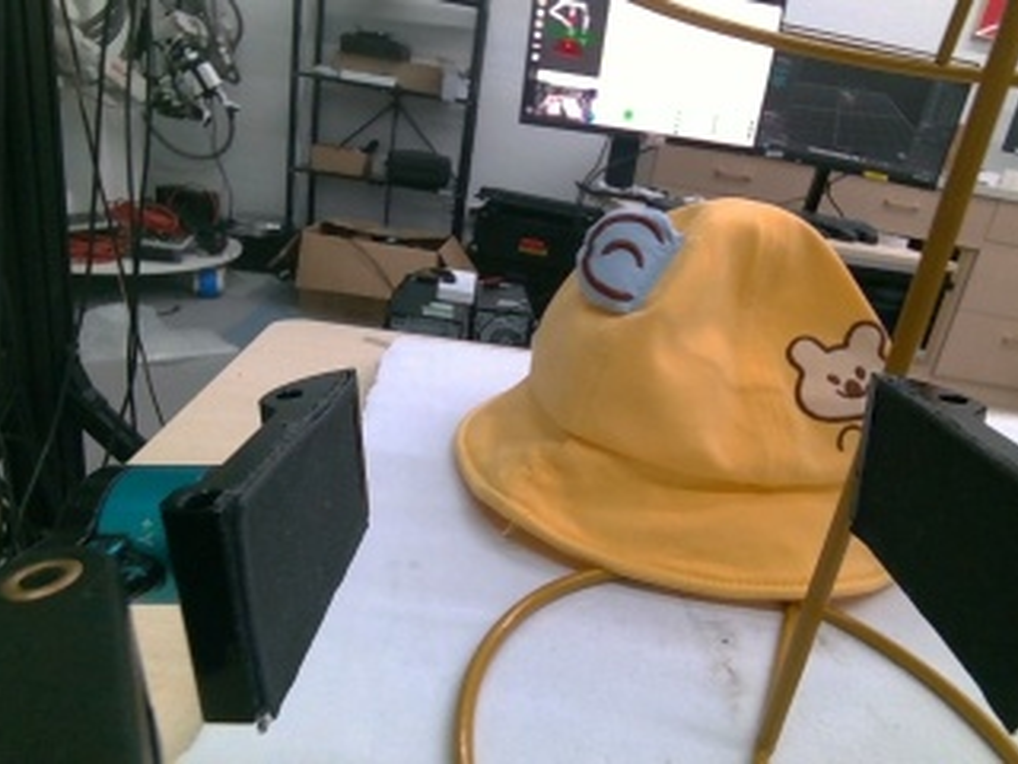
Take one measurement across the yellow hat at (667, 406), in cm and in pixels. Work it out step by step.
Actual size ≈ 15.3 cm
Opposite edges: (611, 567), (741, 201)
Apparent size = √((741 - 611)² + (567 - 201)²) = 388 px
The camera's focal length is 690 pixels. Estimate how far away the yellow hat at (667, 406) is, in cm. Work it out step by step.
Depth = focal length · actual size / apparent size = 690 · 15.3 / 388 = 27.2 cm
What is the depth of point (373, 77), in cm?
294.2
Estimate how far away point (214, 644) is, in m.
0.07
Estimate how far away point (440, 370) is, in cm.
41.8
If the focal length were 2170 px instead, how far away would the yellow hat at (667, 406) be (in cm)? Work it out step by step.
Depth = focal length · actual size / apparent size = 2170 · 15.3 / 388 = 85.6 cm
